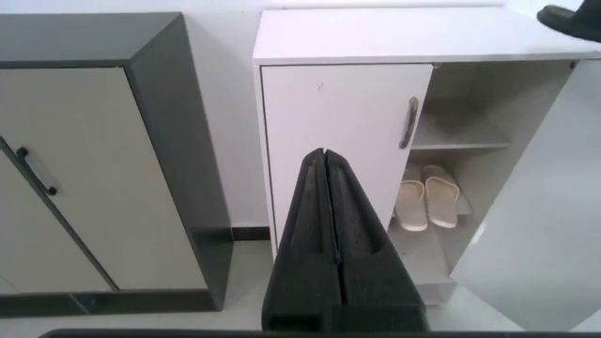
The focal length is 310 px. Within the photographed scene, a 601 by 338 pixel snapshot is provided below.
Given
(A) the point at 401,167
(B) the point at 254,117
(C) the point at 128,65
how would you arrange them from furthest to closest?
(B) the point at 254,117 → (A) the point at 401,167 → (C) the point at 128,65

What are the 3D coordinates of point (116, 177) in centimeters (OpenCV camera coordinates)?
(-31.5, 0.9, 53.6)

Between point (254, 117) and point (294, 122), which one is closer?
point (294, 122)

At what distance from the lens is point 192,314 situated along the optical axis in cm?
90.8

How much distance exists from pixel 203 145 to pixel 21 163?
1.084ft

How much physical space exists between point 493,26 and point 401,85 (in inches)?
9.48

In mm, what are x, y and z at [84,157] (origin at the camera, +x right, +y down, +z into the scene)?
(-352, -25, 509)

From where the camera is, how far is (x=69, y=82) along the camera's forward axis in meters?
0.42

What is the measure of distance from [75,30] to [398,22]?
0.55 m

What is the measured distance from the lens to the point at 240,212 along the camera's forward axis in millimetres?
1003

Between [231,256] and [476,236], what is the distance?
2.378 feet

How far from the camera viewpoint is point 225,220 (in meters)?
0.96

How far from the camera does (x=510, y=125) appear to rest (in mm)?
590

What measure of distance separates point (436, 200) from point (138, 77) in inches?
26.26

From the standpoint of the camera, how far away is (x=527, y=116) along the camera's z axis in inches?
21.28

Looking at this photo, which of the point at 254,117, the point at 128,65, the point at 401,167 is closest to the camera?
the point at 128,65

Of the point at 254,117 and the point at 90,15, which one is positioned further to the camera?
the point at 254,117

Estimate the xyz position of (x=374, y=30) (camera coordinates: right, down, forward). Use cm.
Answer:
(12.2, -23.0, 50.1)

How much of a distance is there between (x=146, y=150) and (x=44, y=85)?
15.4 centimetres

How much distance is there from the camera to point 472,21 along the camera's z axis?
1.810 ft

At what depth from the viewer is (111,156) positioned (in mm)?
506

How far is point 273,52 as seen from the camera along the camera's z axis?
421mm

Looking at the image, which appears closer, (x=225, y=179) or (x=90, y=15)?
(x=90, y=15)
